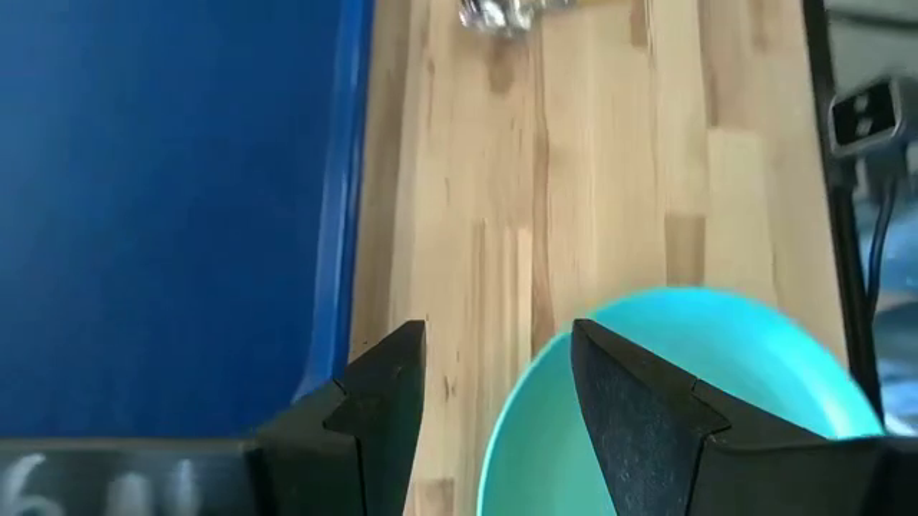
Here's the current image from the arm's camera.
Sharing only one half of the picture, right or left, which half would mostly leave out the mint-green plate at pixel (719, 334)?
Answer: Left
A card covers exactly one half of the image, left or right. Which half must it be if the part of the mint-green plate at pixel (719, 334) is showing?
Answer: Left
